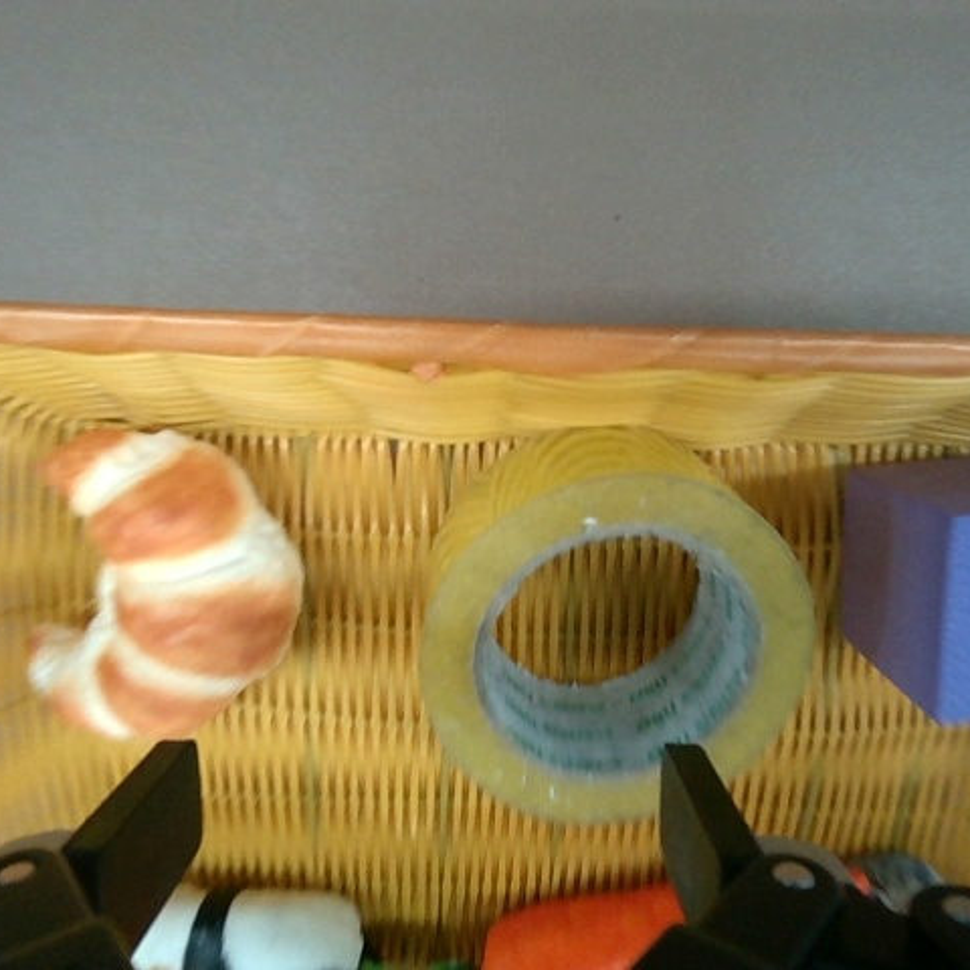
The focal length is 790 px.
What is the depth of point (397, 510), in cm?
26.1
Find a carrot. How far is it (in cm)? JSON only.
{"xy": [605, 930], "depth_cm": 26.8}
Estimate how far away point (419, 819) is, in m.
0.283
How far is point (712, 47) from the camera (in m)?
0.239
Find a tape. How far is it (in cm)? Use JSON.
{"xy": [568, 752], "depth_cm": 23.5}
